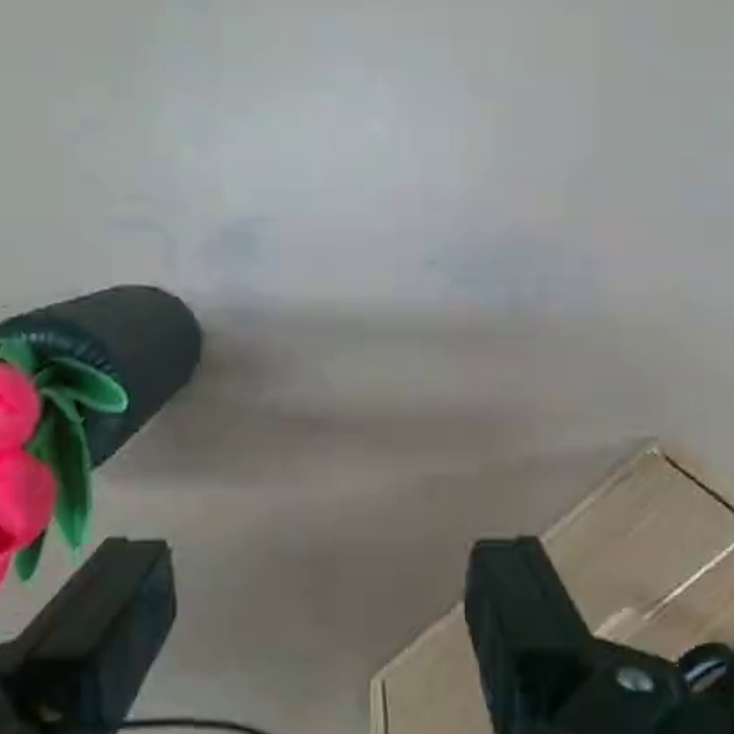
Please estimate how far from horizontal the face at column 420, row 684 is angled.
About 90°.

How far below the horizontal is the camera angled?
About 78°.

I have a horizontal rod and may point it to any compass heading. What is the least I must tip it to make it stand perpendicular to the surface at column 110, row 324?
About 2°.

